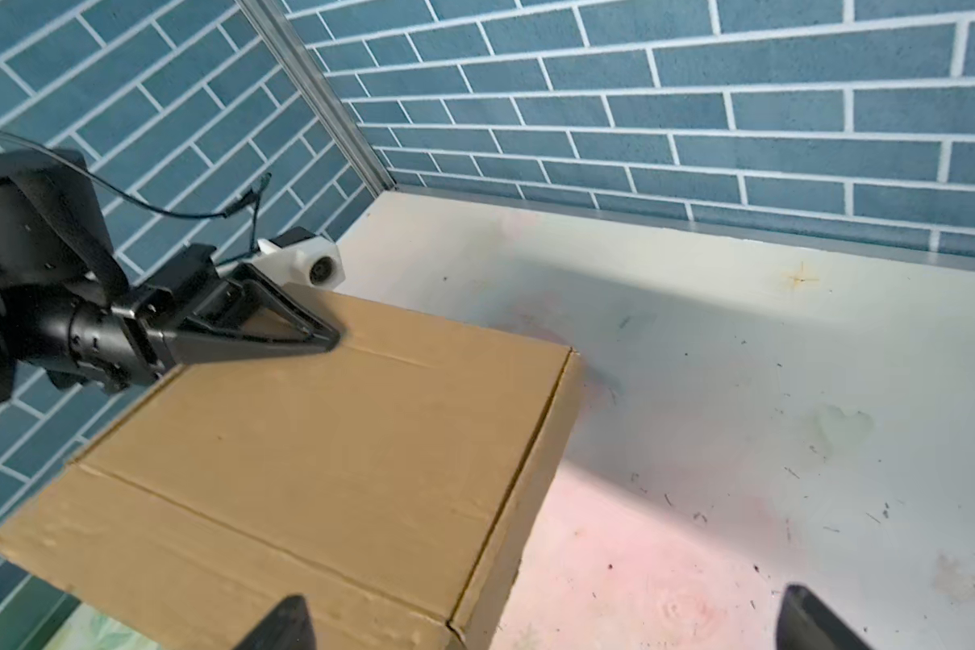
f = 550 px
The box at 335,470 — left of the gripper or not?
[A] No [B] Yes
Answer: [B]
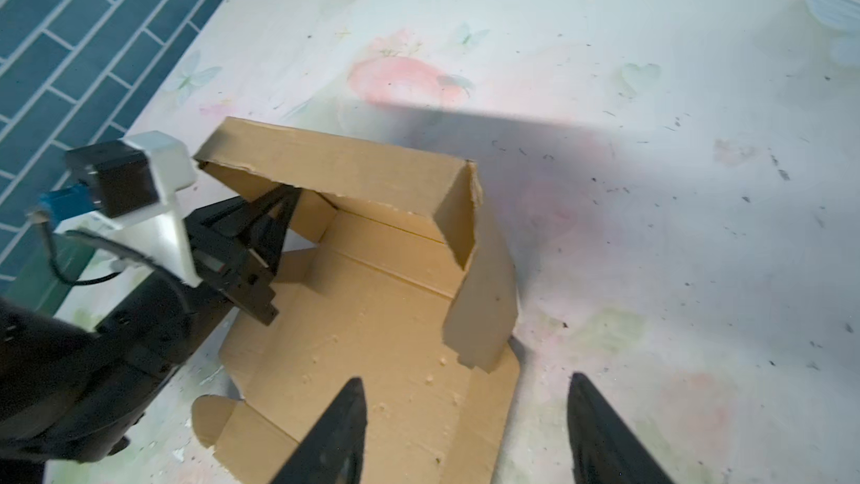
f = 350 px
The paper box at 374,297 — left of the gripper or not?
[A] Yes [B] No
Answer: [A]
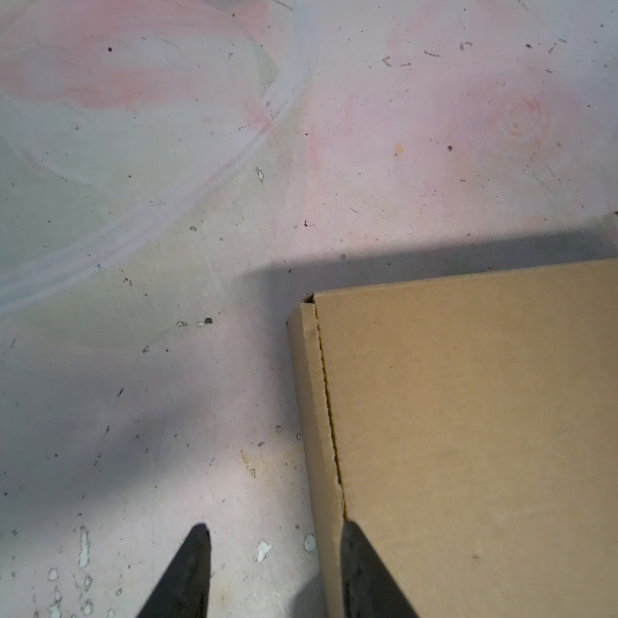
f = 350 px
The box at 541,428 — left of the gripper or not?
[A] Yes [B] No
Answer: [B]
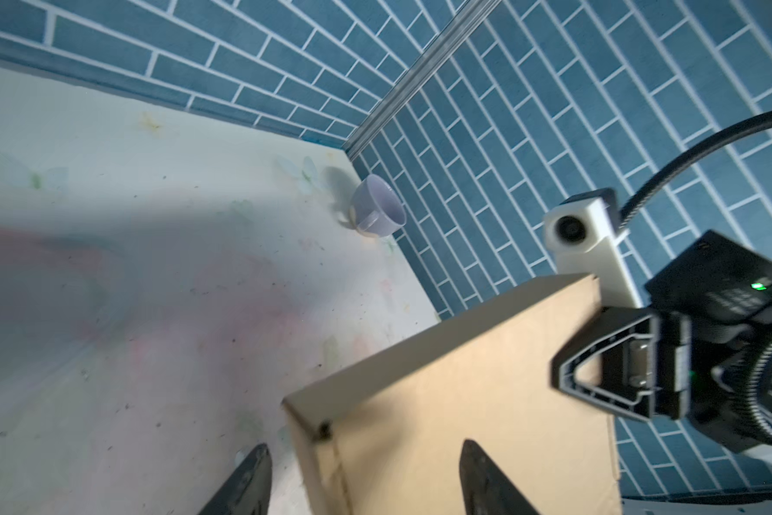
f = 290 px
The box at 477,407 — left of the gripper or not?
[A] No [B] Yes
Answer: [A]
